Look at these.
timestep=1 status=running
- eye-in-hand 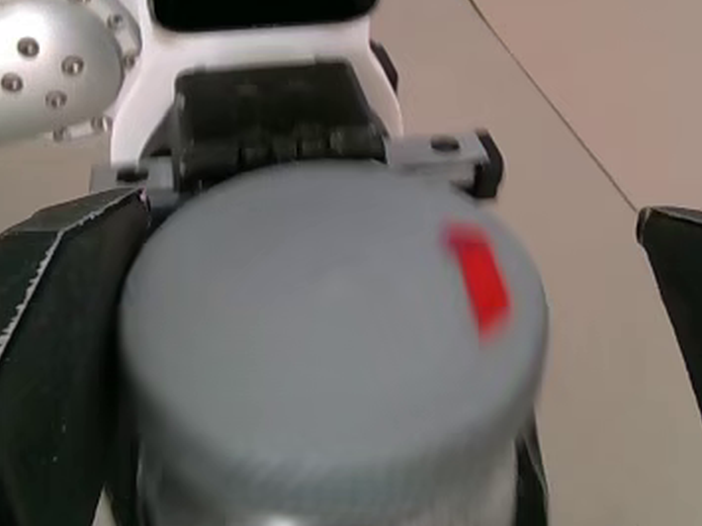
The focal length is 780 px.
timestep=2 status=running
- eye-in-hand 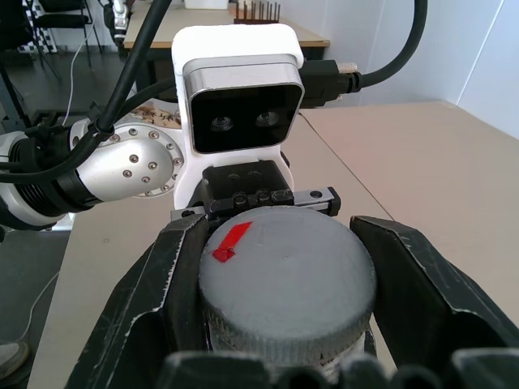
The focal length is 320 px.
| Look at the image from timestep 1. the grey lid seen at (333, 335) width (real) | 4.3 centimeters |
